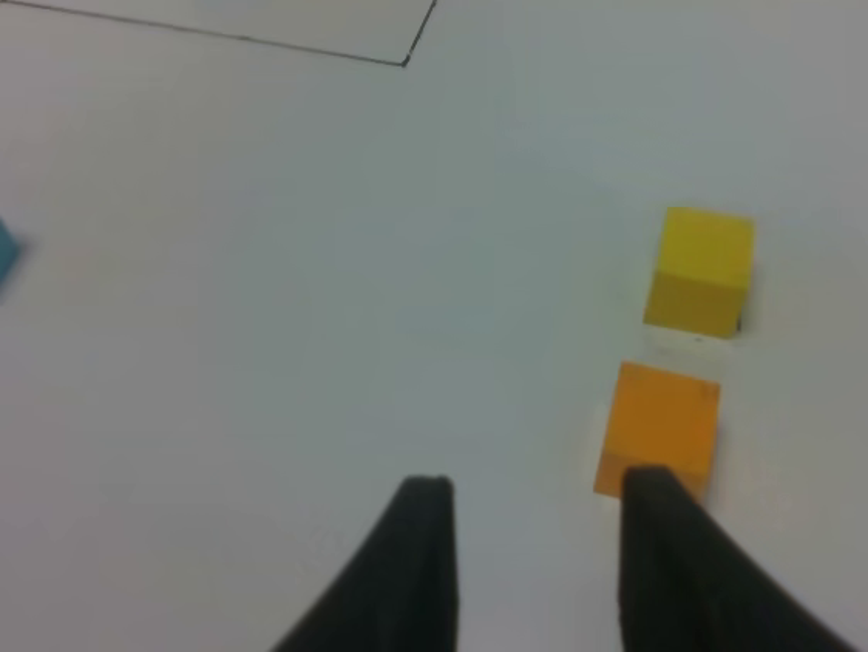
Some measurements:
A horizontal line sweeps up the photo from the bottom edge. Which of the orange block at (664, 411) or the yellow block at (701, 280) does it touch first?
the orange block

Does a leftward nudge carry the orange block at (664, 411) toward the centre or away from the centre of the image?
toward the centre

